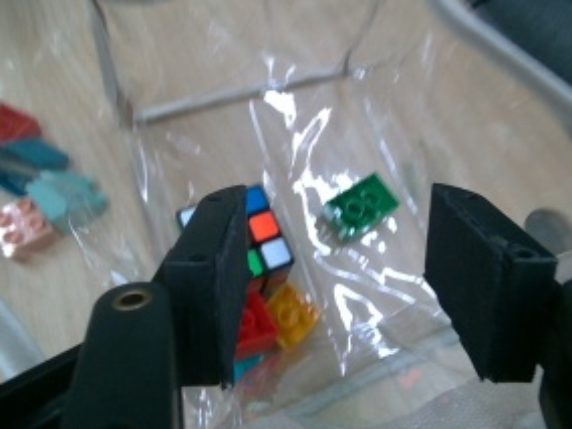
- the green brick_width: 0.032 meters
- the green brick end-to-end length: 0.057 meters
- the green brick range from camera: 0.319 meters
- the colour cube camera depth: 0.262 meters
